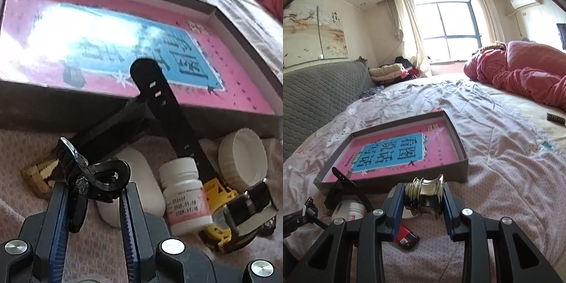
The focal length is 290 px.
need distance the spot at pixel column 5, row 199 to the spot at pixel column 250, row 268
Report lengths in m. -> About 0.122 m apart.
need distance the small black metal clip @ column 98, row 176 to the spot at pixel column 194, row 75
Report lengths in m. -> About 0.205 m apart.
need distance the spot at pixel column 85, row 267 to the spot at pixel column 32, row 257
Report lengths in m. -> About 0.075 m apart.
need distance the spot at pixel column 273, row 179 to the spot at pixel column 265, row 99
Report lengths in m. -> About 0.110 m apart.
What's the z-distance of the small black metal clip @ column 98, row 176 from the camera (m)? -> Estimated at 0.118 m.
